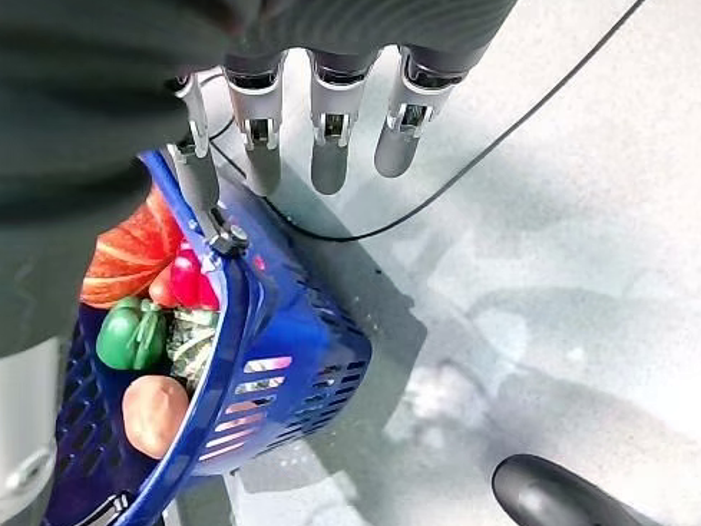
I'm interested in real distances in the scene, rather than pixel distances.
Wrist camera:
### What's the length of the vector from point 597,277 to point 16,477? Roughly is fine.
56 centimetres.

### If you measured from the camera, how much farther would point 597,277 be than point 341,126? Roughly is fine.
37 centimetres.

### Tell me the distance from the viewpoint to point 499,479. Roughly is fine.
48 centimetres.

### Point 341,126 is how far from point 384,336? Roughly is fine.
48 centimetres.

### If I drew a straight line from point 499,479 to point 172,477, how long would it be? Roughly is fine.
36 centimetres.

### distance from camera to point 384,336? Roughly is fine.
61 centimetres.

